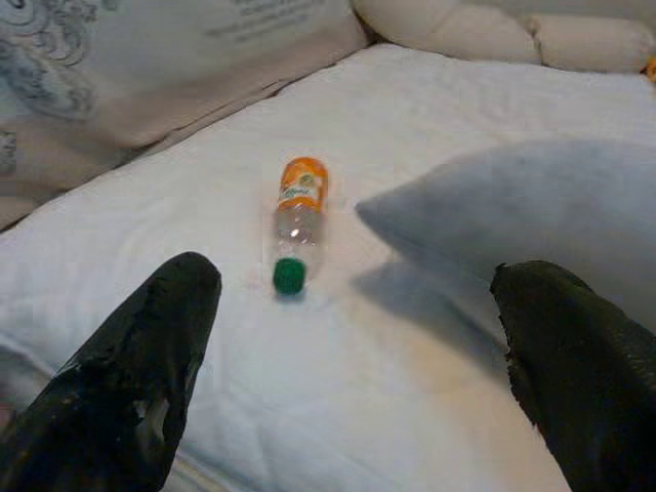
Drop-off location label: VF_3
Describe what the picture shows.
Two dark gripper fingers reach over a white, bed-like surface where a small plastic bottle lies among cushions.

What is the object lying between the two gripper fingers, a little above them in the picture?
It is a clear plastic bottle with an orange label and a green cap.

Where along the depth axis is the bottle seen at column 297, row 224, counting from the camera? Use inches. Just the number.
16.8

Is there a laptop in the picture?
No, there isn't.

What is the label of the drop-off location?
VF_3

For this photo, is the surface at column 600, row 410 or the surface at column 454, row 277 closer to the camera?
surface at column 600, row 410

